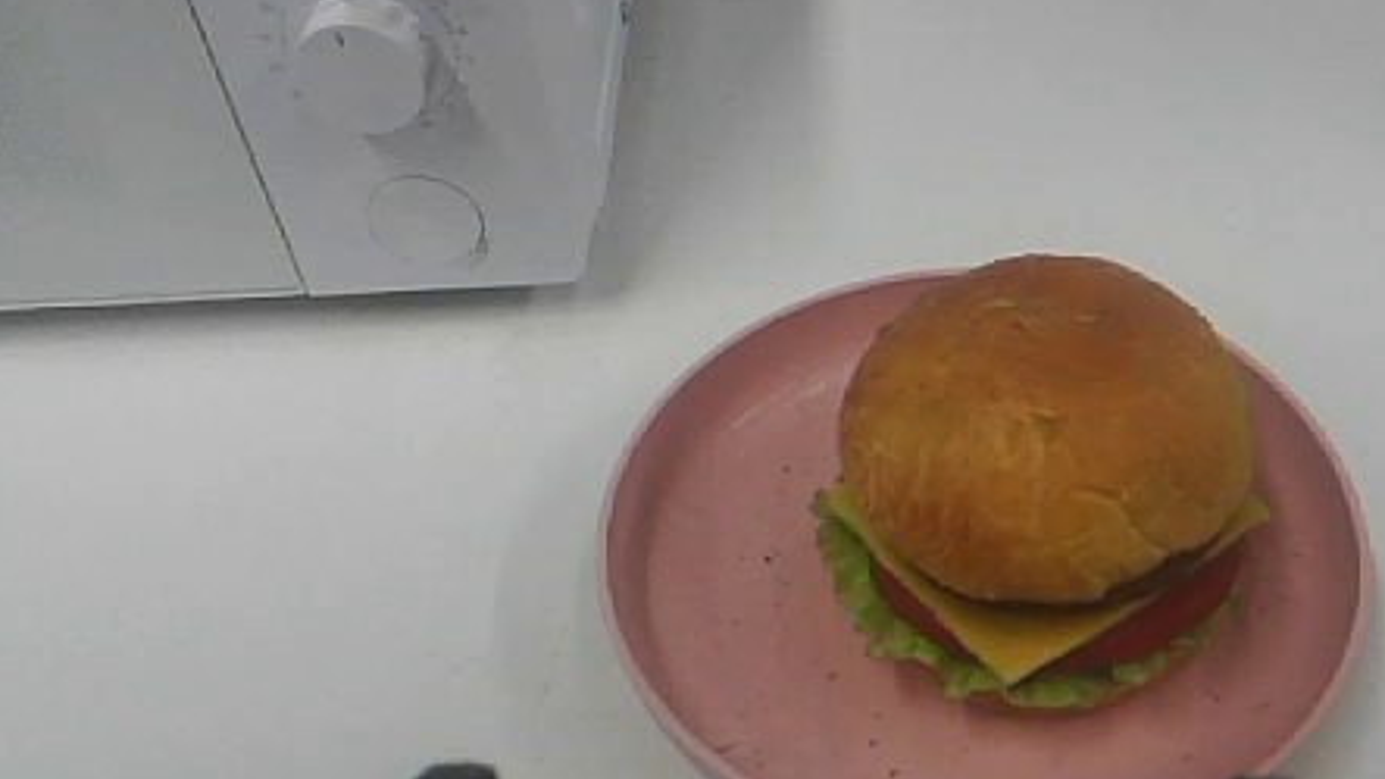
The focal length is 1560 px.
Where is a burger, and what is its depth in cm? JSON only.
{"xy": [1048, 473], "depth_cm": 34.6}
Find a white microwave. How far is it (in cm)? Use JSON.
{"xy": [154, 35], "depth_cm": 43.4}
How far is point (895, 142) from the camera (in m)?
0.58
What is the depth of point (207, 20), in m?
0.43
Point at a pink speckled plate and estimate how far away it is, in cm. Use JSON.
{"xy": [748, 621], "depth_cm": 42.8}
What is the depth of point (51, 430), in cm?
50.2
